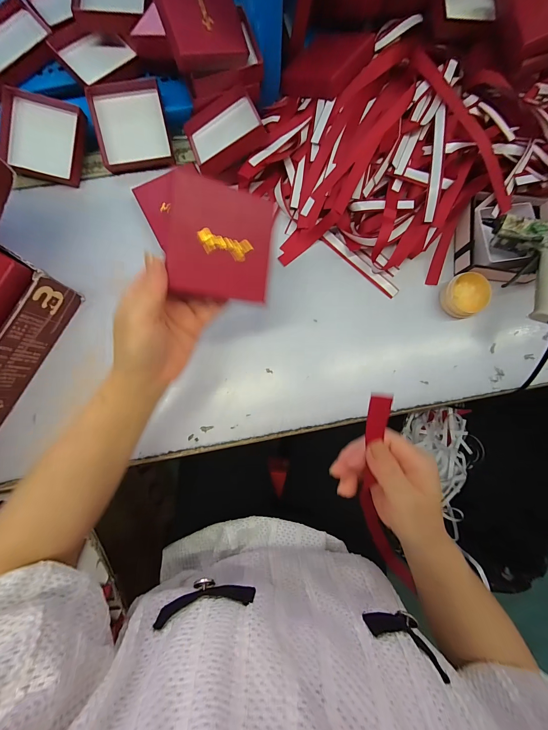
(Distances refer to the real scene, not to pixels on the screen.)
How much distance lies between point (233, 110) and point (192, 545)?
0.585 metres

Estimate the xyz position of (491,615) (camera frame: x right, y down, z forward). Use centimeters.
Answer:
(19.9, 22.8, 25.7)

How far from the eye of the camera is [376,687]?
7.14 inches

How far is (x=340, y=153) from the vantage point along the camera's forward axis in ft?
1.176

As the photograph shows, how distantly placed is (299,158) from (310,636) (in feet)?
1.680

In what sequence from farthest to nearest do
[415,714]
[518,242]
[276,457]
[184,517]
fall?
[276,457] > [184,517] > [518,242] > [415,714]

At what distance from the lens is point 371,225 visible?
0.371 metres

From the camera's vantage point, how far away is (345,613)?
23.1cm

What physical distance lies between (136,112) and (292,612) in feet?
1.913

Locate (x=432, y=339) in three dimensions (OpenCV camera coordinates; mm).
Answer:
(212, -33, 376)

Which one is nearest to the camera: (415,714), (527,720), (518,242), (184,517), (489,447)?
(415,714)

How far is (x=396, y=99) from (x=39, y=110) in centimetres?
46.1

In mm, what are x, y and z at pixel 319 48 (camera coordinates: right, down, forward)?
(59, -413, 368)

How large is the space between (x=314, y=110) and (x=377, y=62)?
0.099m

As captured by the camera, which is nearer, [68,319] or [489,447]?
[68,319]

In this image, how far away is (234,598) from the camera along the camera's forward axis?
0.221 m

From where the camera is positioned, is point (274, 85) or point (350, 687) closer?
point (350, 687)

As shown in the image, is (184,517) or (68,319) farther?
(184,517)

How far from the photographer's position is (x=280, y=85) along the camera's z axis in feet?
1.289

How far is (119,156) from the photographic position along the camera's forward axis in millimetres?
385

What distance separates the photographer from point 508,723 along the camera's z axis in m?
0.213

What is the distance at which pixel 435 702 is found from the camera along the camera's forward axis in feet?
0.582

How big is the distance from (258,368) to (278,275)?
0.427 ft
